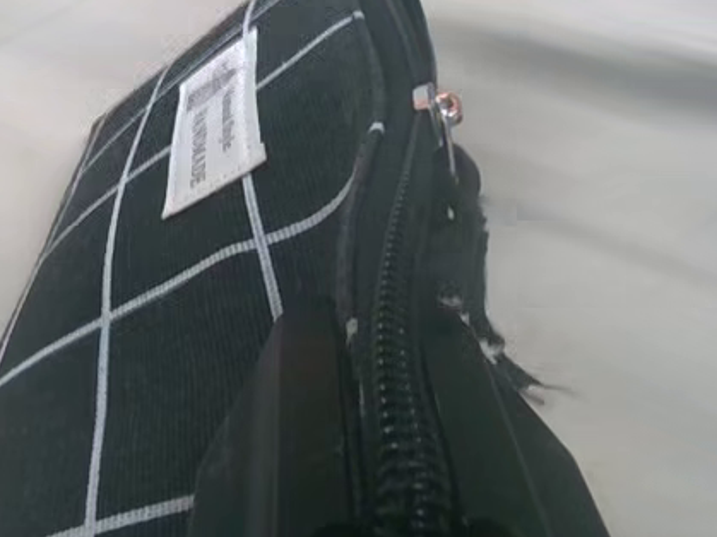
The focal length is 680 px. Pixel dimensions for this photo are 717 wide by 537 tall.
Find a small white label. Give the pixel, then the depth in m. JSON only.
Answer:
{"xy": [216, 137], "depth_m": 0.158}

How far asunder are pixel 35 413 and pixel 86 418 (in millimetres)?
22

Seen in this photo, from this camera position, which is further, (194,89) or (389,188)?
(194,89)

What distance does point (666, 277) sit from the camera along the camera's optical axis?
0.723 feet

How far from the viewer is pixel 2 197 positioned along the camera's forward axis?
22.8cm

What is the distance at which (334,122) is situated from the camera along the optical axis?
5.09 inches

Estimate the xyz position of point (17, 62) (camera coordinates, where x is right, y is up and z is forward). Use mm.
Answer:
(-166, 101, 317)

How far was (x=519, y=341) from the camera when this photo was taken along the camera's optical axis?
19.1 centimetres

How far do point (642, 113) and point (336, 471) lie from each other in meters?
0.30

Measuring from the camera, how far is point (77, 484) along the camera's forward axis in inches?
4.41

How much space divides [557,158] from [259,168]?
0.17 m

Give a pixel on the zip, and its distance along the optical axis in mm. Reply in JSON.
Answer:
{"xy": [392, 300], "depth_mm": 79}

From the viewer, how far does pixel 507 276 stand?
21.3 centimetres

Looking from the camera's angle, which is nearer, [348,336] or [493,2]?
[348,336]

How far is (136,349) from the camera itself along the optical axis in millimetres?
126

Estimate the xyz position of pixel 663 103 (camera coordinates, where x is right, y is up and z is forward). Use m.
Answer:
(0.142, 0.078, 0.329)

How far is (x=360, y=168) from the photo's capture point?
111 millimetres

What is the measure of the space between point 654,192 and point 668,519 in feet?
0.48

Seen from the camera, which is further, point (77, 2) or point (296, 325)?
point (77, 2)
